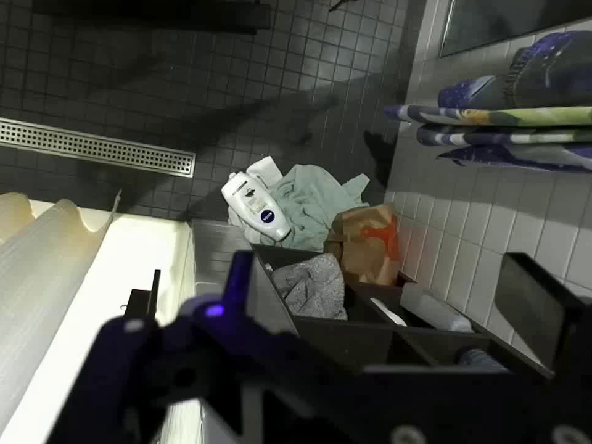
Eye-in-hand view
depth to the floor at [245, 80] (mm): 1305
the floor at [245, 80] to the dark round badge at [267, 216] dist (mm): 400
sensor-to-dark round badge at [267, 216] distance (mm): 1338
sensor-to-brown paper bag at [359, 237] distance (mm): 1211
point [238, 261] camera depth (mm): 148
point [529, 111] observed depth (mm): 720
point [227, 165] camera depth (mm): 1341
